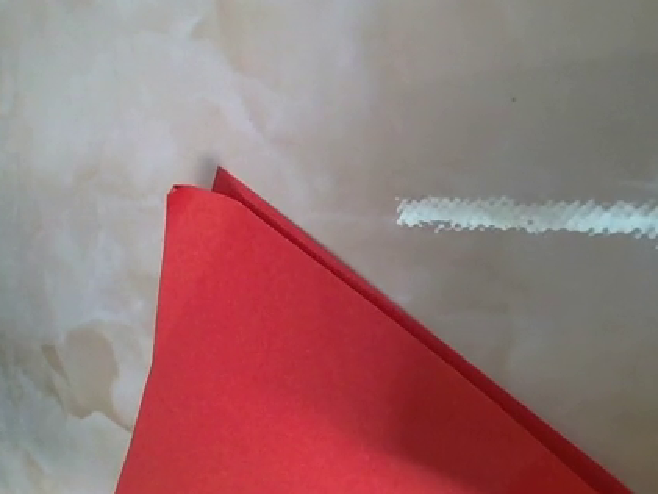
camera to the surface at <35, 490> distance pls About 20.1 cm
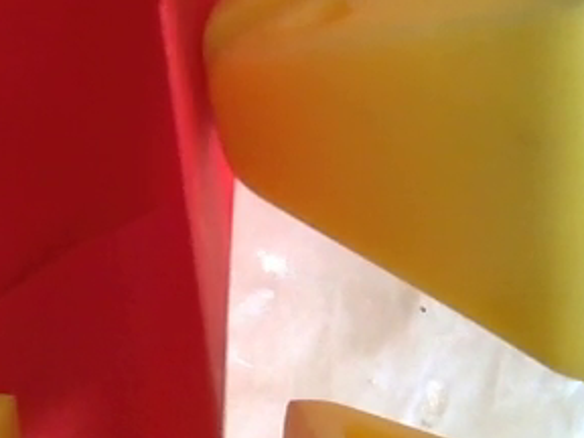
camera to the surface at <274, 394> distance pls About 13.9 cm
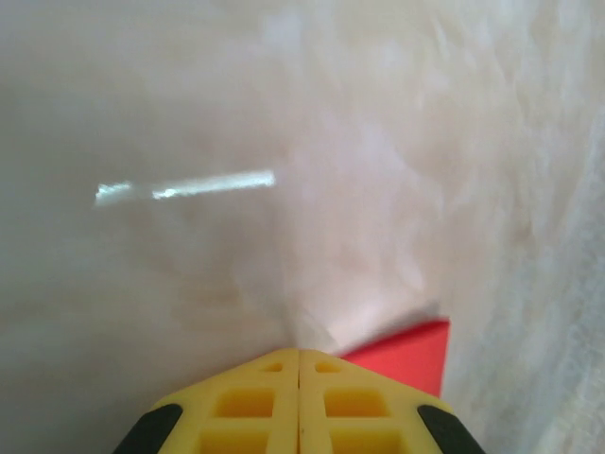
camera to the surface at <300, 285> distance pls About 9.2 cm
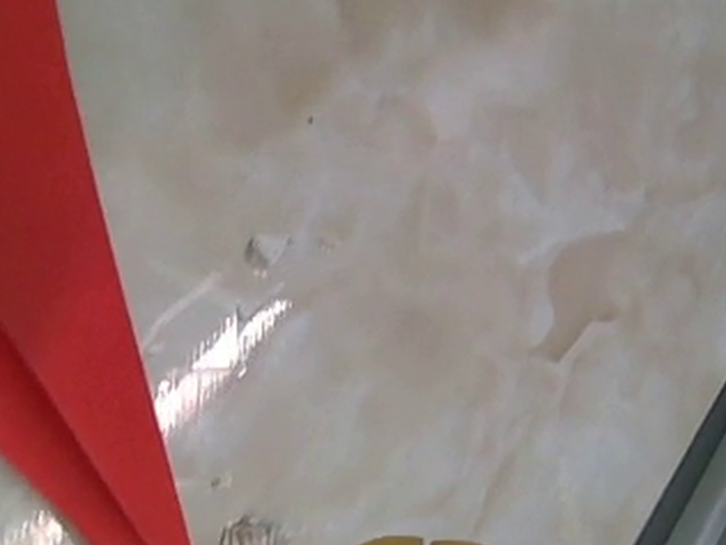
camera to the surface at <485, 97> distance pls About 21.0 cm
